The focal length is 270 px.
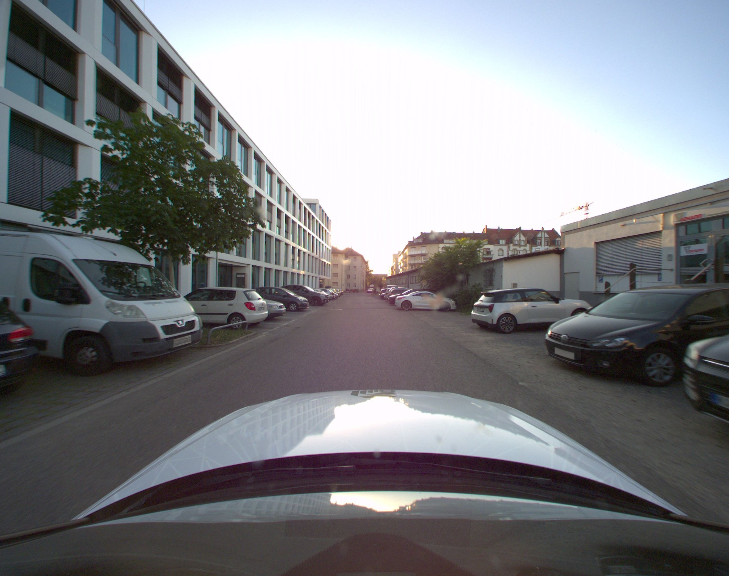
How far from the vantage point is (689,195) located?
1008 centimetres

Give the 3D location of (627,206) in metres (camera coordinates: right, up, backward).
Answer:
(11.66, 3.59, -12.34)

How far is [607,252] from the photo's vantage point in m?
13.4

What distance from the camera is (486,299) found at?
31.2ft

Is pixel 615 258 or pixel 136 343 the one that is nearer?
pixel 136 343

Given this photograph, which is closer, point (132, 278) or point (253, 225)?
point (132, 278)

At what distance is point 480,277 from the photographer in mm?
18570

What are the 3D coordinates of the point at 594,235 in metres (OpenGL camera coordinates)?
(11.53, 2.59, -13.95)

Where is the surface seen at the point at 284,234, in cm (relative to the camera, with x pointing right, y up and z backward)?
(-1012, 611, -3242)

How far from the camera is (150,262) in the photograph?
6493mm

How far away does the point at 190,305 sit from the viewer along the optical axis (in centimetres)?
624

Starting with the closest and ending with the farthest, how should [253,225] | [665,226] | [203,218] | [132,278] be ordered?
1. [132,278]
2. [203,218]
3. [253,225]
4. [665,226]

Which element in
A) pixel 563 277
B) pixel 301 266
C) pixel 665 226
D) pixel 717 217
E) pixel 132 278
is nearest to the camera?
pixel 132 278

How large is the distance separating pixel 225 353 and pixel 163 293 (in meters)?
1.82

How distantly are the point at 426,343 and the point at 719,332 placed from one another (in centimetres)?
510

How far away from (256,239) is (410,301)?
663 inches

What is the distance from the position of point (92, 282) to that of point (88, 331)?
0.92 meters

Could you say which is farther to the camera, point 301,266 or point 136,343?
point 301,266

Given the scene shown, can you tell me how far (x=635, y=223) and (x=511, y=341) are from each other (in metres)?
9.97

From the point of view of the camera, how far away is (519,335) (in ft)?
27.1

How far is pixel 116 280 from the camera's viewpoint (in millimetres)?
6379

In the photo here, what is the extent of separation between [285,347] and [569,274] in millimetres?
16203

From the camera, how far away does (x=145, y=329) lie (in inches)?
190
